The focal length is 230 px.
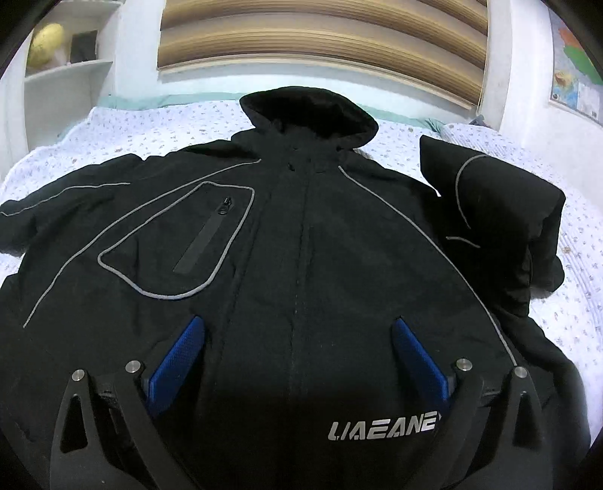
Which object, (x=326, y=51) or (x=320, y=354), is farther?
(x=326, y=51)

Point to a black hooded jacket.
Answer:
[301,234]

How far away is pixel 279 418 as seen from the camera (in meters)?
0.083

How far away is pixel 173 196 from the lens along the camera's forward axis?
0.211 meters

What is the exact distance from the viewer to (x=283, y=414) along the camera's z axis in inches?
3.35

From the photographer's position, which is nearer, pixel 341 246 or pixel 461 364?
pixel 461 364

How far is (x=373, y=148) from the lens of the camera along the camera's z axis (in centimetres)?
61.4

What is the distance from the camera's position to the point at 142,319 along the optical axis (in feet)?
0.349

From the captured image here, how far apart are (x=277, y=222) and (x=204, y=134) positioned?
1.413 ft

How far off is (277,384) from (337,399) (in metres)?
0.029

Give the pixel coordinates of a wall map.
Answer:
[576,75]

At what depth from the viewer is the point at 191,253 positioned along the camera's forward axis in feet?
0.523

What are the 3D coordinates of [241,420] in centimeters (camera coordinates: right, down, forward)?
(-2.6, 7.5, 8.0)

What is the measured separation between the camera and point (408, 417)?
0.077m

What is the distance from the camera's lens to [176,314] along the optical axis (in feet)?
0.381

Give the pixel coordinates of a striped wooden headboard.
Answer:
(320, 41)

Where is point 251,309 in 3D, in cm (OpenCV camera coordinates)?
(-2.8, 3.4, 13.1)

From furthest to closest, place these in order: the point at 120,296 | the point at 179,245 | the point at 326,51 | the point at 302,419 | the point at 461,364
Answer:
the point at 326,51 > the point at 179,245 > the point at 120,296 > the point at 302,419 > the point at 461,364

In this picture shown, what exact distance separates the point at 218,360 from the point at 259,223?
12.5 cm

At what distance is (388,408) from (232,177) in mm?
264
